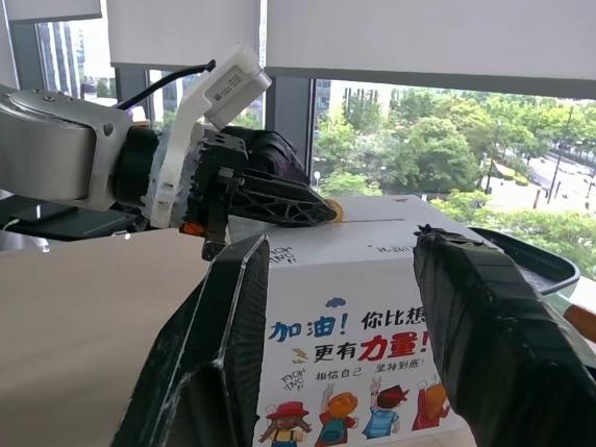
how far away is the point at [17, 221] from the camera in this shot
In centimeters, please. Reply in plain English.
Maybe 76 cm.
Quick one: depth of the point at [158, 196]? In centimeters, please. Reply in plain English.
22 cm or so.
Ranking the point at [264, 272] and the point at [289, 364] by distance from the camera, which comes out farther? Reply in plain English.
The point at [289, 364] is further.
Is the point at [391, 45] set back farther from the camera than the point at [240, 286]?
Yep
